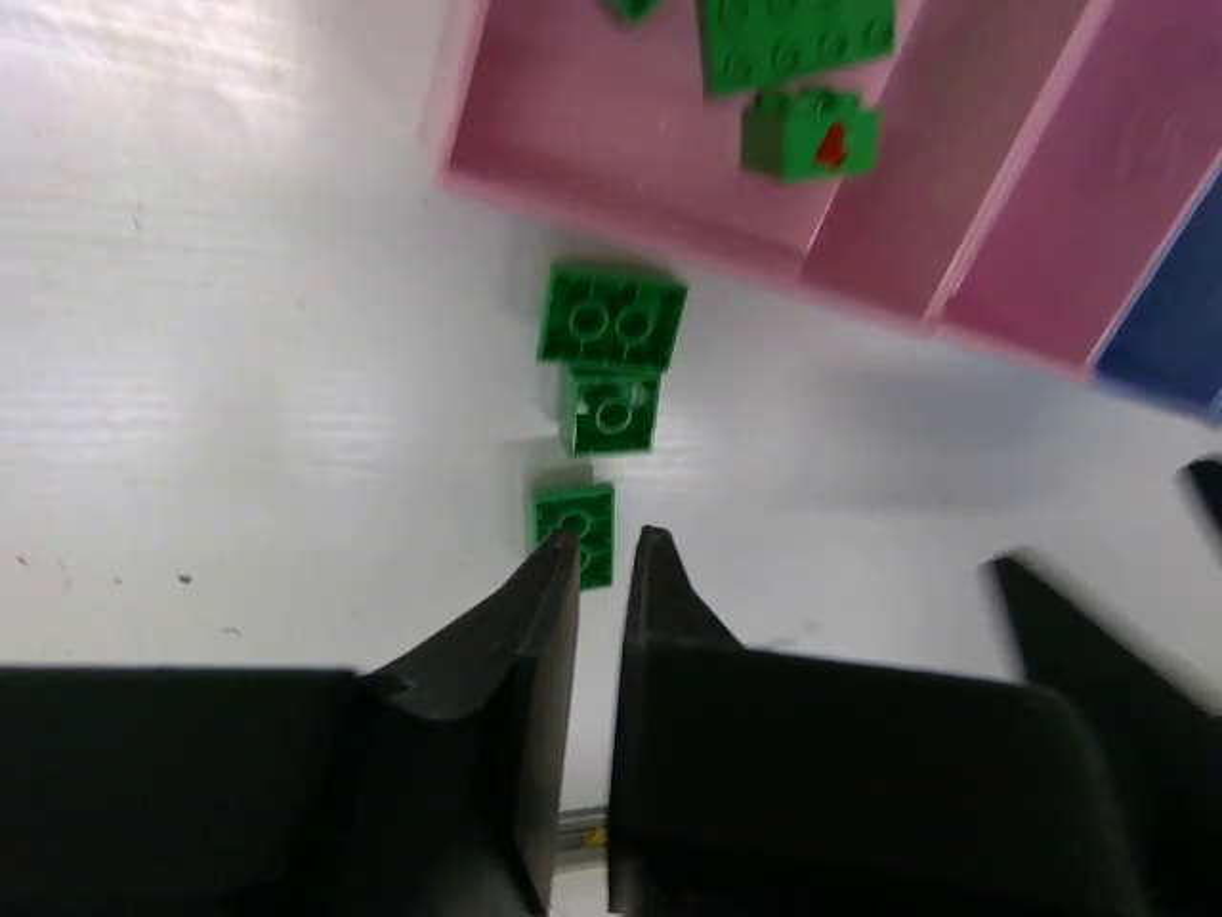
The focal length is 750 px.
Q1. distance from camera to the numbered green brick at column 608, row 411?
A1. 271 mm.

Q2. What's the numbered green brick at column 608, row 411's width?
A2. 34 mm.

Q3. From the numbered green brick at column 608, row 411, how far is the green lego at column 760, row 42?
A3. 127 mm.

